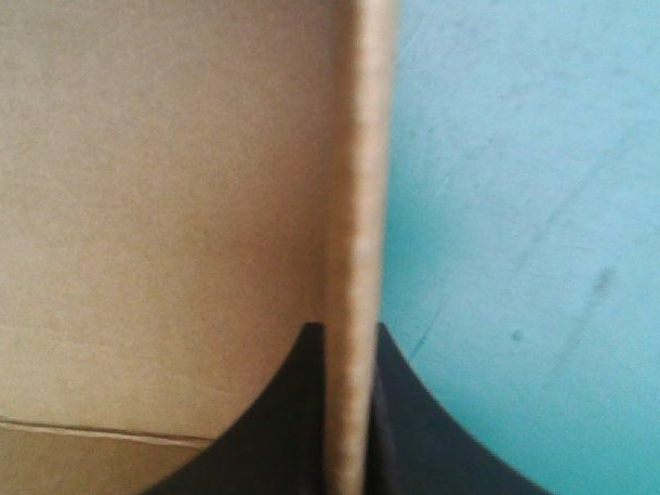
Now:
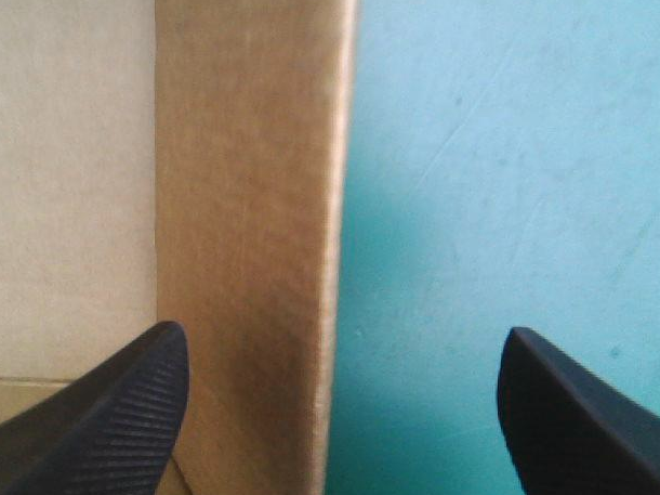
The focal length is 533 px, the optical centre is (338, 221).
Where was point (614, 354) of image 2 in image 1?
[515, 338]
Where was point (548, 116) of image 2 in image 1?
[461, 91]
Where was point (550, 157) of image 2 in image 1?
[461, 133]
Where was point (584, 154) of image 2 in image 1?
[497, 133]
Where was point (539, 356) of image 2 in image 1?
on the gripper
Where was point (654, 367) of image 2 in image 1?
[556, 356]
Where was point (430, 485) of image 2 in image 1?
hidden
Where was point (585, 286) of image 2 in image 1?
[490, 266]
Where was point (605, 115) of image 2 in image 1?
[520, 95]
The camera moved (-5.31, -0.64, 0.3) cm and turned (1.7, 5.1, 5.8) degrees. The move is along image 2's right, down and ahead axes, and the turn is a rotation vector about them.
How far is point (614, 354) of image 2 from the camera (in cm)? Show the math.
Match in image 1: (515, 338)
Lens distortion: small
Without the rotation = (515, 338) rotated by (-1.7, -5.1, -5.8) degrees = (476, 336)
Disparity in x = 476 - 614 = -138 px
Pixels from centre = 476 - 338 = 138 px
Depth = (focal length × move right - pixels from centre × move ahead) / disparity = (533 × (-5.31) - 138 × 0.3) / (-138) = (-2830.23 - 41.4) / (-138) = -2871.63 / (-138) = 20.8 cm
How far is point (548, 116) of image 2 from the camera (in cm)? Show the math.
Match in image 1: (461, 91)
Lens distortion: small
Without the rotation = (461, 91) rotated by (-1.7, -5.1, -5.8) degrees = (399, 100)
Disparity in x = 399 - 548 = -149 px
Pixels from centre = 399 - 338 = 61 px
Depth = (focal length × move right - pixels from centre × move ahead) / disparity = (533 × (-5.31) - 61 × 0.3) / (-149) = (-2830.23 - 18.3) / (-149) = -2848.53 / (-149) = 19.1 cm
